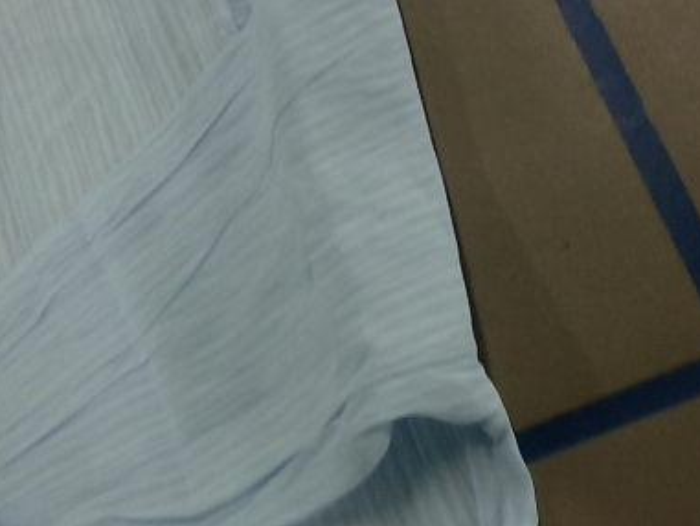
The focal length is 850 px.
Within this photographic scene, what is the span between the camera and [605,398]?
24.5 cm

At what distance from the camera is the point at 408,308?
0.248 m

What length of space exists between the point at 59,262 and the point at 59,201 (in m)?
0.024

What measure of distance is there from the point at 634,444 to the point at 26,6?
0.293 m

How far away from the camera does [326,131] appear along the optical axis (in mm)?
277

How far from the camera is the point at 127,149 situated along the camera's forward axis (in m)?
0.328

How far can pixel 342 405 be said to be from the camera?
25.6cm

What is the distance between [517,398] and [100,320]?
0.158 m

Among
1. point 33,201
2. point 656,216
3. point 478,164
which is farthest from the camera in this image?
point 33,201

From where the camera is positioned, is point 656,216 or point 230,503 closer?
point 656,216

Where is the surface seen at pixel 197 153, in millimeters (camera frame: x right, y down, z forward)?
(-55, -40, 313)

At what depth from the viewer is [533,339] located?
25.6cm

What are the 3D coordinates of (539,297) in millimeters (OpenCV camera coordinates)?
(58, 10, 257)

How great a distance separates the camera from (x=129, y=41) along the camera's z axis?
33.6 cm

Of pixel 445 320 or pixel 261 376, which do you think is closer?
pixel 445 320

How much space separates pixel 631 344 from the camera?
9.63 inches

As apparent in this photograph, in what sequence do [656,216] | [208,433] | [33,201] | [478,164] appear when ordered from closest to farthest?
[656,216], [478,164], [208,433], [33,201]

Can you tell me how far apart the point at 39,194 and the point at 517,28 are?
0.195 meters

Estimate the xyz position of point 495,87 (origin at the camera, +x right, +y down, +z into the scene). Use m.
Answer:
(0.047, -0.057, 0.273)

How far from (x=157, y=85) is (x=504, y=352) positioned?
16.8cm

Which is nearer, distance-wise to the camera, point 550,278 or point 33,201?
point 550,278

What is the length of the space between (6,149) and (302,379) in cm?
16.9

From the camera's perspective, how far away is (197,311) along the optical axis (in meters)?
0.302
